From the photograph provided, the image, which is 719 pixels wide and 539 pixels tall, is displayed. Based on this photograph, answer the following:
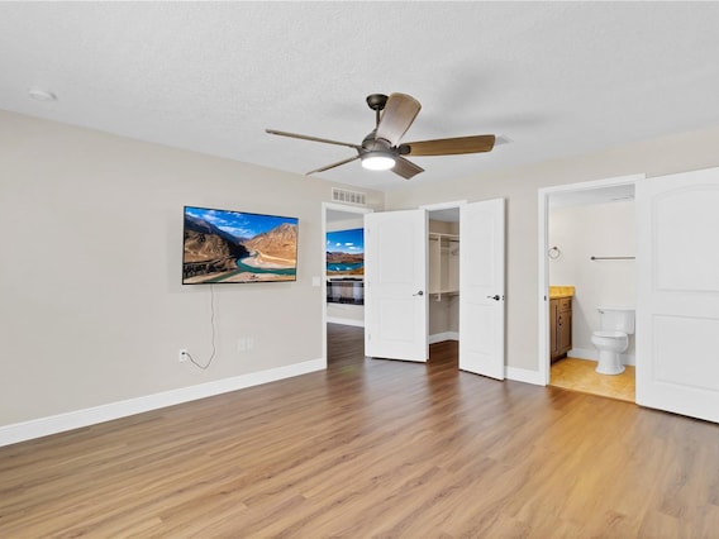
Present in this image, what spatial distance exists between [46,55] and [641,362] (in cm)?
508

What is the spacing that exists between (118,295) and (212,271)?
2.77ft

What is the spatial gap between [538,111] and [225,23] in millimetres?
2296

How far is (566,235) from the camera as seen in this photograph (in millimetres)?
5935

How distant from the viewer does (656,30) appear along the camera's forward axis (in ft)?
6.57

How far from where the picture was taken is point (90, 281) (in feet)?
10.9

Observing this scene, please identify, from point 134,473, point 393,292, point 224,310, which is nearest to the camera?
point 134,473

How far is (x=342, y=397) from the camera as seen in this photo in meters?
3.93

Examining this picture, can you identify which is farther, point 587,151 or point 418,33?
point 587,151

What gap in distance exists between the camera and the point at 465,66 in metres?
2.34

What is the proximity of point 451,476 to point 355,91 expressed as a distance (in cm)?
259

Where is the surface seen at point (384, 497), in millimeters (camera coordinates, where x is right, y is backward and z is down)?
(142, -2225, 1305)

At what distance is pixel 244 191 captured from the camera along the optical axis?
437 cm

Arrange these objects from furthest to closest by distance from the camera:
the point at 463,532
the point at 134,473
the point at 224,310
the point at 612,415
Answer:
1. the point at 224,310
2. the point at 612,415
3. the point at 134,473
4. the point at 463,532

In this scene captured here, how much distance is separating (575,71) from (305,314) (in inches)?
145

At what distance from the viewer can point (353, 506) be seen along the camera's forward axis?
2.15 m

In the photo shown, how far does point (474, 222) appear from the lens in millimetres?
4877

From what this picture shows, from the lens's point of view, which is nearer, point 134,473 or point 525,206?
point 134,473

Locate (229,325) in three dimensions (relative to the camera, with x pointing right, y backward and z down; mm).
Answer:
(-1400, -4221, 609)

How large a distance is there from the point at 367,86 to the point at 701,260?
10.3ft

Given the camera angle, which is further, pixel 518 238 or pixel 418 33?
pixel 518 238

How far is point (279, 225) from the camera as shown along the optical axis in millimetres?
4507

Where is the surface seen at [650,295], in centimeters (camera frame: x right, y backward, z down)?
(267, -357, 24)
